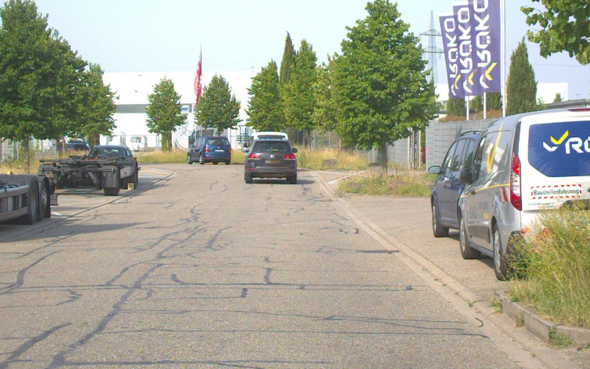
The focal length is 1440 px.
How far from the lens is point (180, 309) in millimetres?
13061

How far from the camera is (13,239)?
24.8 meters

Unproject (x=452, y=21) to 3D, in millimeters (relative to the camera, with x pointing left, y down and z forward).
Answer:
(-5585, -5716, 50960)

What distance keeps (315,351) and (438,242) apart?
11.5 metres

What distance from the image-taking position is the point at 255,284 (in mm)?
15547

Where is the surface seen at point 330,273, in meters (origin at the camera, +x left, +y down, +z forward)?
(-0.42, 1.05, 17.16)

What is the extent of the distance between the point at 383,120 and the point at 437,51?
2633 millimetres

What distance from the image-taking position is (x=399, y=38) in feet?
139

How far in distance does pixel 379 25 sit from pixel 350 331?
1283 inches

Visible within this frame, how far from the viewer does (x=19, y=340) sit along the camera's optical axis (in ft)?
36.4

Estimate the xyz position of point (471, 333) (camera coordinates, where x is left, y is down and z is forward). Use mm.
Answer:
(-1420, 1190, 11613)

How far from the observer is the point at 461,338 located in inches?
446

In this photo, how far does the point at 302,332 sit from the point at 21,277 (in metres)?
6.23

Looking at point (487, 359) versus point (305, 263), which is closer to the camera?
point (487, 359)

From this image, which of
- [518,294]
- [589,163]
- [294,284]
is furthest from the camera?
[294,284]

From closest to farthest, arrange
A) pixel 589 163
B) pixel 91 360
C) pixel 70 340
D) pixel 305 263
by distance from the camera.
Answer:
pixel 91 360 < pixel 70 340 < pixel 589 163 < pixel 305 263

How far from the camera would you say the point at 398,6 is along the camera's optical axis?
42972 mm

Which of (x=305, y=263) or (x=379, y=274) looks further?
(x=305, y=263)

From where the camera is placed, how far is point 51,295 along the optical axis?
47.3 ft

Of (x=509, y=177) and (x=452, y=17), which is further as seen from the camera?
(x=452, y=17)

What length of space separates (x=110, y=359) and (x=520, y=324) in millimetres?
3624

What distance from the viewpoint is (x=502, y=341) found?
11290 millimetres

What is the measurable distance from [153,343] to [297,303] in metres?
3.13
